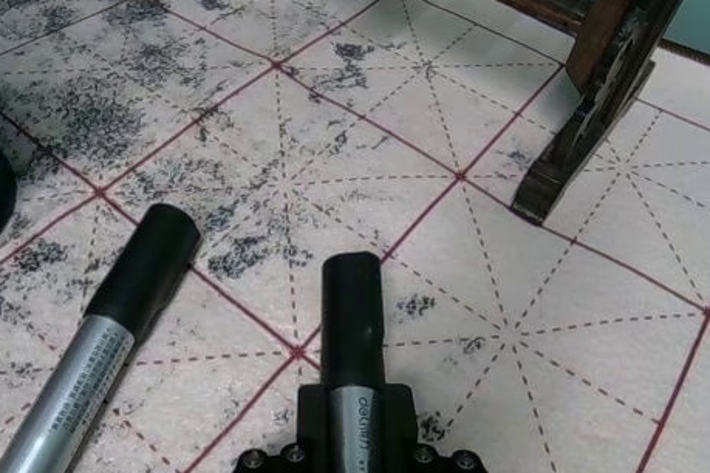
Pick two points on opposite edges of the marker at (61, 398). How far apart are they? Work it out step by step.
Actual span ~ 1.5 cm
Edges: (43, 388), (93, 416)
Span in the image = sqrt((93 - 43)**2 + (416 - 388)**2) = 57 px
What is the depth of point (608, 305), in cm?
20.5
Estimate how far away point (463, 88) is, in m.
0.276
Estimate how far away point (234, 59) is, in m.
0.282
